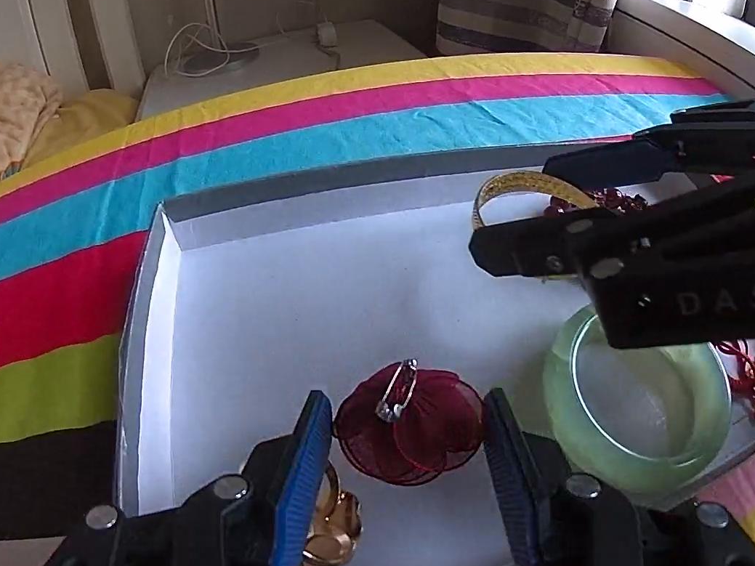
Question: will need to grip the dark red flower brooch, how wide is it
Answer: 4.1 cm

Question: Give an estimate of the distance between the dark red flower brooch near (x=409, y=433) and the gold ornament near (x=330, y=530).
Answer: 3.6 cm

